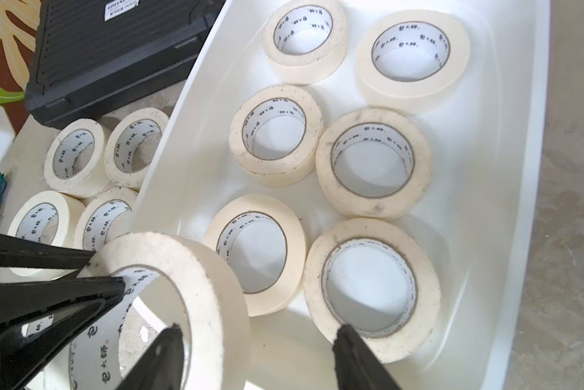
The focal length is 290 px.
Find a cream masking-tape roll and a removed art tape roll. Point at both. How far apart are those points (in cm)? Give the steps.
Cream masking-tape roll: at (306, 29), depth: about 43.4 cm
Removed art tape roll: at (252, 209), depth: about 32.2 cm
Difference across the image: about 25.3 cm
Depth difference = 43.4 - 32.2 = 11.2 cm
Total distance = sqrt(difference across the image^2 + depth difference^2) = sqrt(25.3^2 + 11.2^2) = 27.7 cm
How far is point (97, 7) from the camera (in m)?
0.50
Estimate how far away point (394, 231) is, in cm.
26.9
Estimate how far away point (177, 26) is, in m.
0.41
